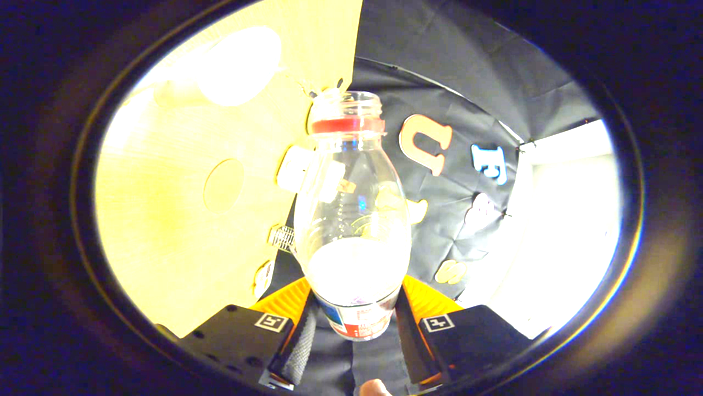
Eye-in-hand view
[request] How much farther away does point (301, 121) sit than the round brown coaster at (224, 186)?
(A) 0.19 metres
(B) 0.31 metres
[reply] A
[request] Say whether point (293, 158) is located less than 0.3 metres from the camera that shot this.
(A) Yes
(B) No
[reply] B
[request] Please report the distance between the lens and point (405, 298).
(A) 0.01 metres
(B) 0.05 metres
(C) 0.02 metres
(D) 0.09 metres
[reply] D
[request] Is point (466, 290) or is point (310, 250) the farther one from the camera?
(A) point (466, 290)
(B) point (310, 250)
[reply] A
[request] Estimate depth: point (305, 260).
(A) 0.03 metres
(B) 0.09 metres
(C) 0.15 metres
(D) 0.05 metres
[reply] B
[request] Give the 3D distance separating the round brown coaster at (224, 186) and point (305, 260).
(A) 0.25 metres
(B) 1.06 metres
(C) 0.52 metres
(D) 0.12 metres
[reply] A
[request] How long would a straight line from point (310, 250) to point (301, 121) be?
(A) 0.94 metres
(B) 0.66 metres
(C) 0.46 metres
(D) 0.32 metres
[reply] C
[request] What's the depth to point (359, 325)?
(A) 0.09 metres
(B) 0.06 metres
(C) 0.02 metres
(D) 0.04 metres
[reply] A
